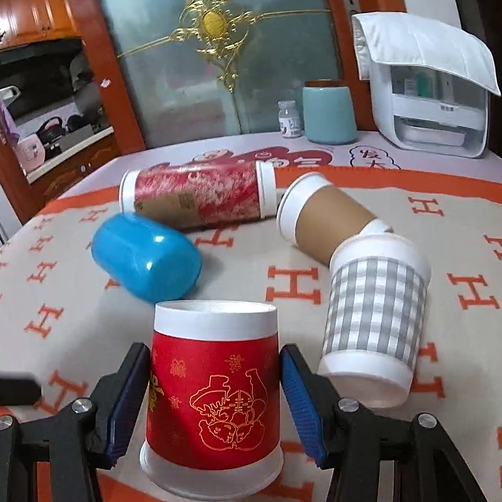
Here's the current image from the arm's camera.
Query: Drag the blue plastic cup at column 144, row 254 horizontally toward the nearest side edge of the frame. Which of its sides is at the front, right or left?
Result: left
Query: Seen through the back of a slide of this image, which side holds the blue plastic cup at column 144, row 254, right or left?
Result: right
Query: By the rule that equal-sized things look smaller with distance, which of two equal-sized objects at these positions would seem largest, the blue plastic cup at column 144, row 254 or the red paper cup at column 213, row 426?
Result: the red paper cup
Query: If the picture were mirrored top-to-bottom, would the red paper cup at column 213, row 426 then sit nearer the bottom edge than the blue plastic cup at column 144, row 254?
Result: no
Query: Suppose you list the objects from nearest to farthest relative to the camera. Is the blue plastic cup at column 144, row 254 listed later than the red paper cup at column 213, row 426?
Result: yes
